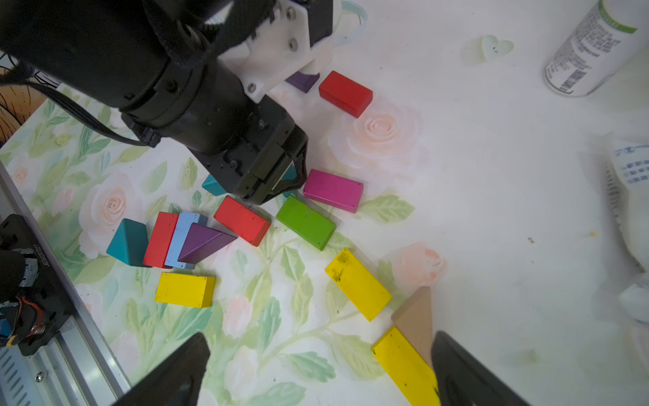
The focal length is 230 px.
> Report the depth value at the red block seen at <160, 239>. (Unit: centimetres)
about 26.4 cm
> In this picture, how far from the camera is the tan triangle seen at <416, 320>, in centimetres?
about 18.2 cm
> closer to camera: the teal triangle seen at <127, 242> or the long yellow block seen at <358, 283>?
the long yellow block
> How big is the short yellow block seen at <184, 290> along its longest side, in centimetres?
about 6.2 cm
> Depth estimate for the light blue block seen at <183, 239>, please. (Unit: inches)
about 10.1 in
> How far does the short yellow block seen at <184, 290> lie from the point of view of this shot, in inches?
about 9.6 in
